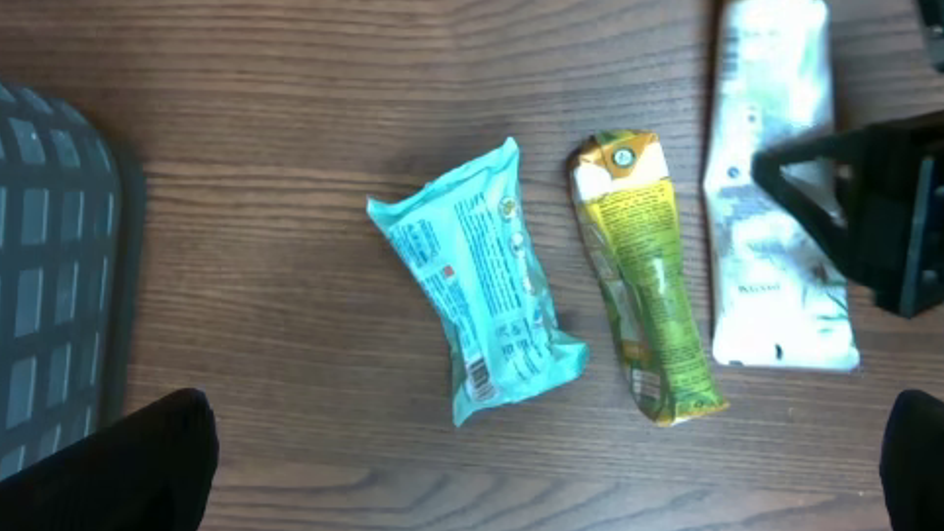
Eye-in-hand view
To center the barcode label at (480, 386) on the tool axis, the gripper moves 0.028 meters to the left and 0.151 meters down.
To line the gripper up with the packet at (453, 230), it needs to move 0.042 meters to the left.
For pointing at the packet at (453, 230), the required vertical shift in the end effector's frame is down.
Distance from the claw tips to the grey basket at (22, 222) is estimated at 0.247 meters.
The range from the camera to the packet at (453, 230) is 0.316 meters.
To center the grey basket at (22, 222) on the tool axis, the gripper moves 0.198 meters to the left and 0.041 meters down.
